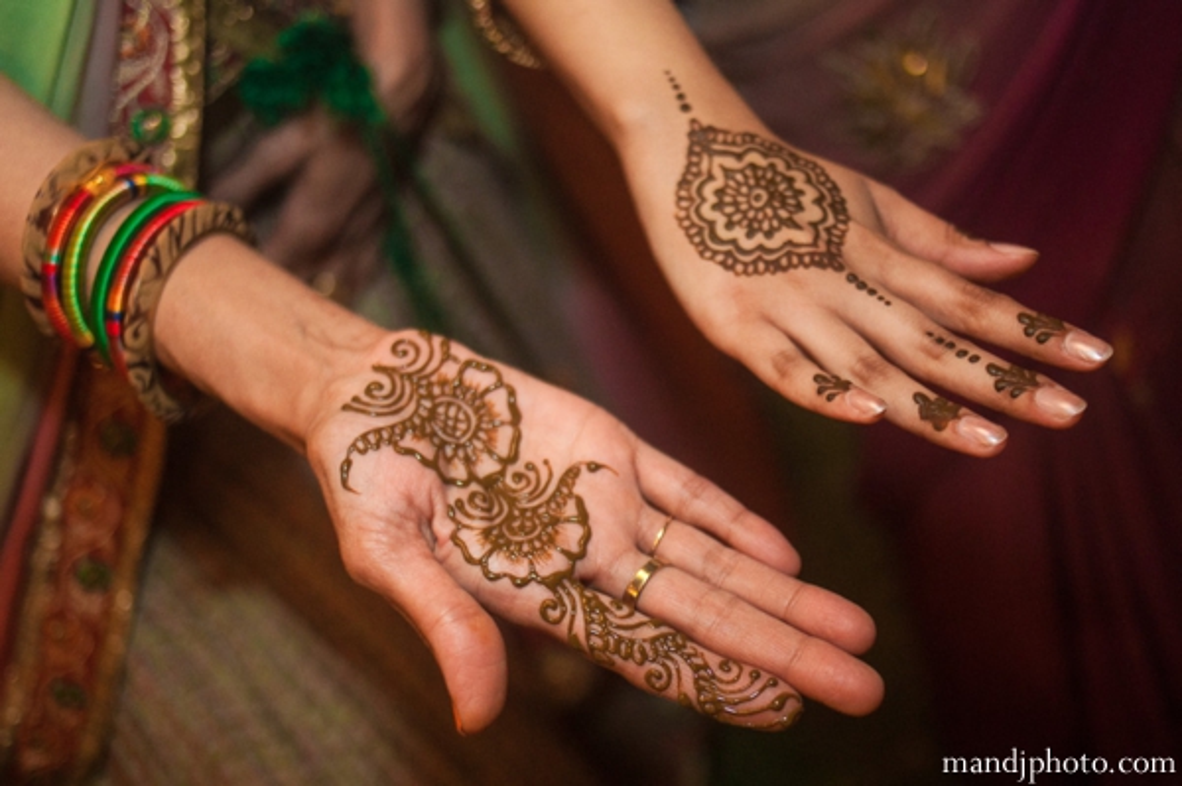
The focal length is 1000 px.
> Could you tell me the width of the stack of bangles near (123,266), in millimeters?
71 mm
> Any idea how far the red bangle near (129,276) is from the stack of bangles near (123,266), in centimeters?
0.4 cm
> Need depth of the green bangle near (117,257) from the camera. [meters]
0.318 m
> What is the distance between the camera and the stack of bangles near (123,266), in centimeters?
31.8 cm
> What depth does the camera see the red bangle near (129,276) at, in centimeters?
31.7 cm
